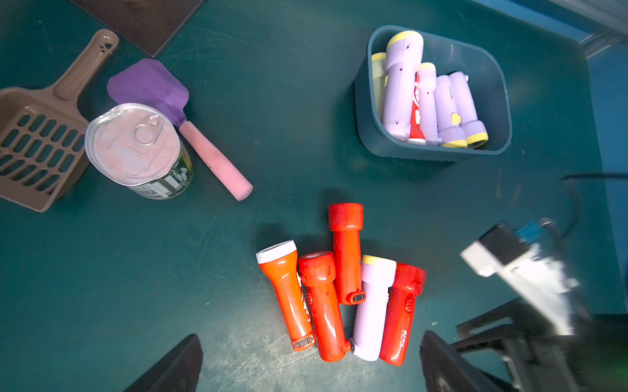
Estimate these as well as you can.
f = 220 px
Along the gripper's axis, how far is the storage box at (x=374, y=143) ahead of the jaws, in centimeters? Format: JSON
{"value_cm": 25}

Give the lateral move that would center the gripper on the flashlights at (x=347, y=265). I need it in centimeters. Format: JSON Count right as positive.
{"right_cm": 5}

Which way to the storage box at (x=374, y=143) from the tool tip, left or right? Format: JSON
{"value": "right"}

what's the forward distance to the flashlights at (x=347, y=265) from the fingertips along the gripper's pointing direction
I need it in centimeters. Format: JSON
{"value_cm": 15}

